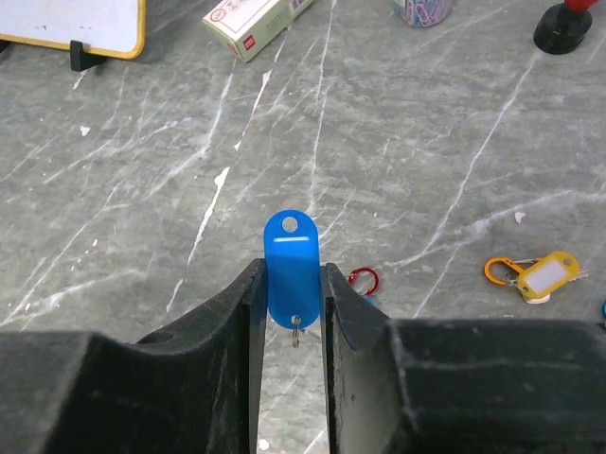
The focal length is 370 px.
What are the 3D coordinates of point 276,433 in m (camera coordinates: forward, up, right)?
(0.275, -0.156, -0.025)

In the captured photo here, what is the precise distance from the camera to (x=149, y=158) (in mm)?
377

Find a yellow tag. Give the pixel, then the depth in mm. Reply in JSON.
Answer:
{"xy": [549, 276], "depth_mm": 270}

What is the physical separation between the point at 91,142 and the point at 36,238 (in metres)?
0.11

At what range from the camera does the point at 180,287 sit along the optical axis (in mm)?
325

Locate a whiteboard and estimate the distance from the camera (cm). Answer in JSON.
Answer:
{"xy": [67, 19], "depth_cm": 40.3}

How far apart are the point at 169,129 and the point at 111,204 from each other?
0.10 meters

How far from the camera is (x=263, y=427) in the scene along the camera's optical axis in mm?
277

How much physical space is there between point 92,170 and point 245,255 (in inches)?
7.78

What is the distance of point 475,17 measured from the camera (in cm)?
37.1

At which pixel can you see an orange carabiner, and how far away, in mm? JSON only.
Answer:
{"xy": [498, 269], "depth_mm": 288}

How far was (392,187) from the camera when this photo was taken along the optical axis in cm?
32.5

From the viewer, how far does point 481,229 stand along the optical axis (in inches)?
11.85

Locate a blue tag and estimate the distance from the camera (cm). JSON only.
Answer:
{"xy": [292, 249], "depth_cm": 14.8}

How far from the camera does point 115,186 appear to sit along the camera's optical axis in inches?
14.62

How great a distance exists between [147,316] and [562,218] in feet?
1.16

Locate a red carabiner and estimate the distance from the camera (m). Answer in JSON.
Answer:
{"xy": [364, 280], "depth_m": 0.302}

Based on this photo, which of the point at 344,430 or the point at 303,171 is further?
the point at 303,171

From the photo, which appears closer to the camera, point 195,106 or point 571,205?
point 571,205

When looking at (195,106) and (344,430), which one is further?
(195,106)

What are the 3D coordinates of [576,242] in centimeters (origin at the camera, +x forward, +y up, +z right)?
(28.6, -1.4, 20.7)

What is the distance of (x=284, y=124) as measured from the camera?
36.4cm

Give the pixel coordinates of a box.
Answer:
(257, 13)
